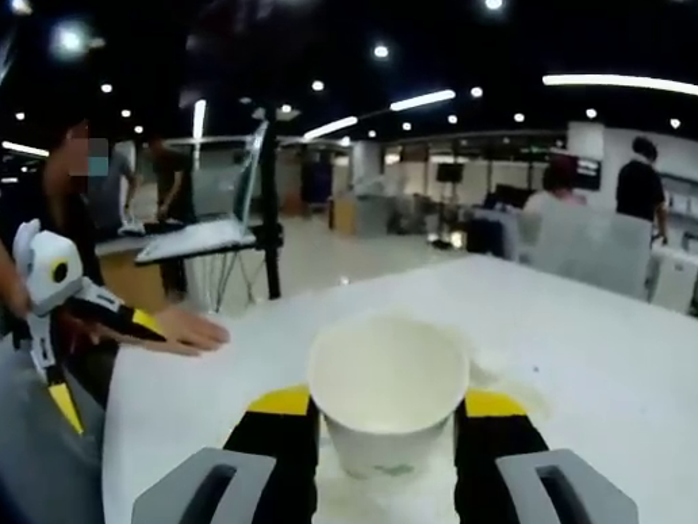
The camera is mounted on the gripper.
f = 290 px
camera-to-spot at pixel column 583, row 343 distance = 0.40 metres
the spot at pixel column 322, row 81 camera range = 3.90 metres
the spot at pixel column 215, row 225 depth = 0.77 metres
